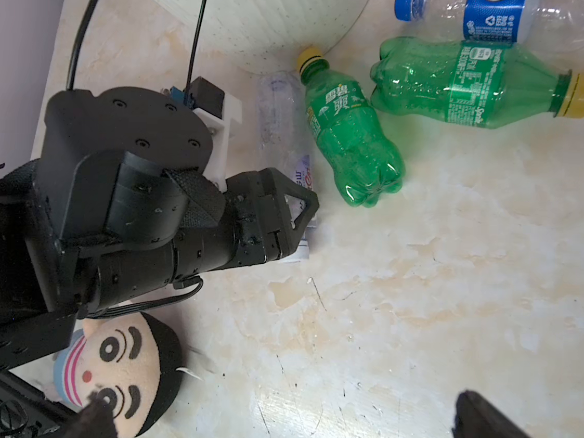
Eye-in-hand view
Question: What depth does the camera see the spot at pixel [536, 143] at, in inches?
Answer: 12 in

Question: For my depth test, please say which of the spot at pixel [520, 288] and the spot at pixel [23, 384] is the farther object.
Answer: the spot at pixel [23, 384]

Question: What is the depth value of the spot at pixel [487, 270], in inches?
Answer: 12 in

